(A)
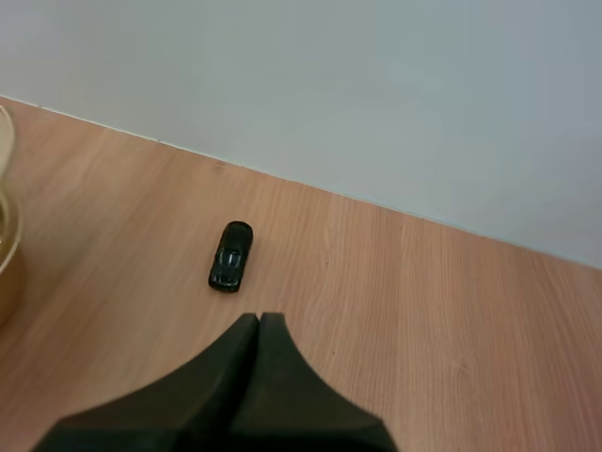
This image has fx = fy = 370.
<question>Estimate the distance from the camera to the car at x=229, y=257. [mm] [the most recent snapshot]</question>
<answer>314 mm</answer>
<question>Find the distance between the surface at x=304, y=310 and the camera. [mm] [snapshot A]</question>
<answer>316 mm</answer>
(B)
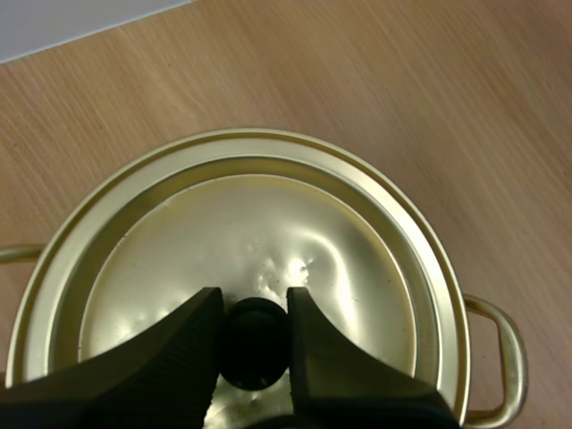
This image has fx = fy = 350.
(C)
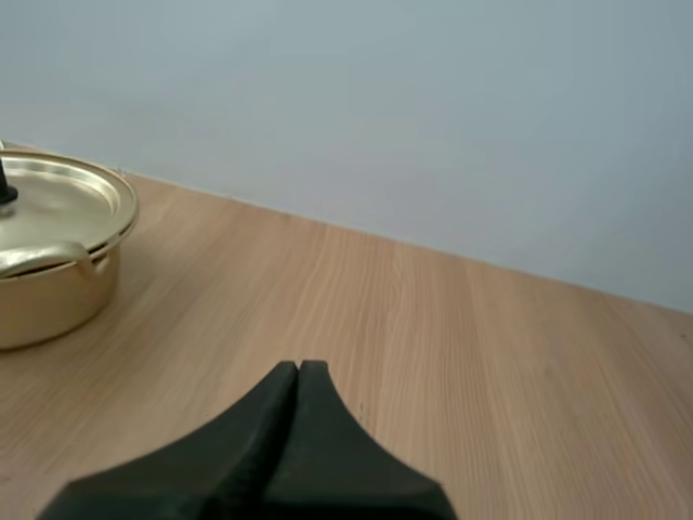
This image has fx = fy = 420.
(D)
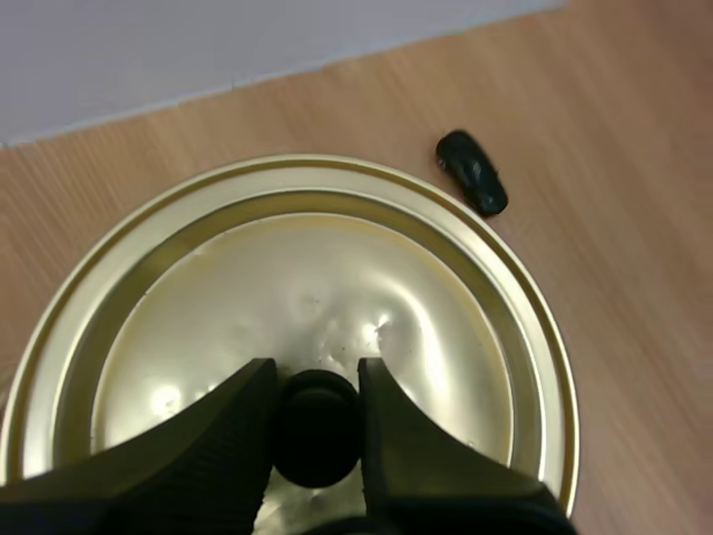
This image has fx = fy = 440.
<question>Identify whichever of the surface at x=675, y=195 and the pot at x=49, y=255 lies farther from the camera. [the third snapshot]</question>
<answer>The surface at x=675, y=195</answer>
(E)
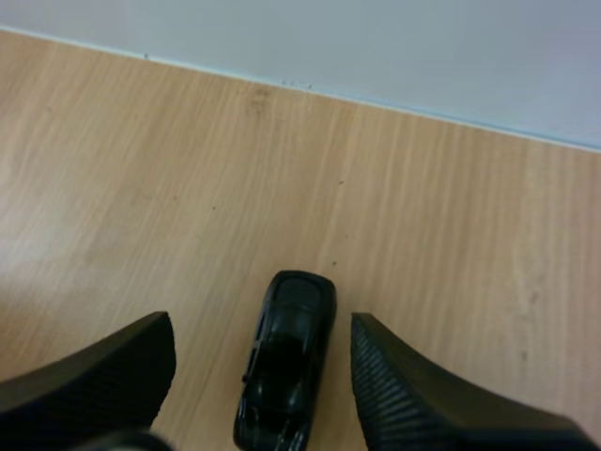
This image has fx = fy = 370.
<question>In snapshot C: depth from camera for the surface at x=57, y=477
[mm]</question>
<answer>208 mm</answer>
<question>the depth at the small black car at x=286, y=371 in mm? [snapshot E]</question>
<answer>126 mm</answer>
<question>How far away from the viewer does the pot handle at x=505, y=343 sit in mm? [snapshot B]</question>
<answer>136 mm</answer>
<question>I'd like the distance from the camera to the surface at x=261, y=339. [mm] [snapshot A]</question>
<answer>99 mm</answer>
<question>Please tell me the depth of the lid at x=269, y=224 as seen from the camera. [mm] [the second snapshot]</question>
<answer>152 mm</answer>
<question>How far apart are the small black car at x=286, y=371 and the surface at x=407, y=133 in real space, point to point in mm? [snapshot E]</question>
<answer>118 mm</answer>
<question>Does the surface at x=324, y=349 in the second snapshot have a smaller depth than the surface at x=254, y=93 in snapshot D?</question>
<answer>Yes</answer>
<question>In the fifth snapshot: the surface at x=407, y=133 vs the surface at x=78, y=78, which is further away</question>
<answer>The surface at x=78, y=78</answer>
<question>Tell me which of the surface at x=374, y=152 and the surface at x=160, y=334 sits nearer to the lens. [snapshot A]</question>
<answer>The surface at x=160, y=334</answer>
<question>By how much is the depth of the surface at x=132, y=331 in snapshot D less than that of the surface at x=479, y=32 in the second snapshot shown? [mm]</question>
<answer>149 mm</answer>
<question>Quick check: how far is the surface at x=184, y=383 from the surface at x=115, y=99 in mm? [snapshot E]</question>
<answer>151 mm</answer>
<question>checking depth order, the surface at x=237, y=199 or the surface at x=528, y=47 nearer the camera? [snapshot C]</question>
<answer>The surface at x=528, y=47</answer>
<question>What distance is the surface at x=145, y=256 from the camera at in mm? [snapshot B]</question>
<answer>143 mm</answer>
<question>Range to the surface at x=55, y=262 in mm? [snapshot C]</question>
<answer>230 mm</answer>
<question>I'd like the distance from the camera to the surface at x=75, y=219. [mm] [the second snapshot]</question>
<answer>138 mm</answer>
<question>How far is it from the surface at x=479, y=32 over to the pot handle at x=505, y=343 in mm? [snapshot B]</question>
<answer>268 mm</answer>
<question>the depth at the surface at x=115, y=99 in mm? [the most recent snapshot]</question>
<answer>195 mm</answer>
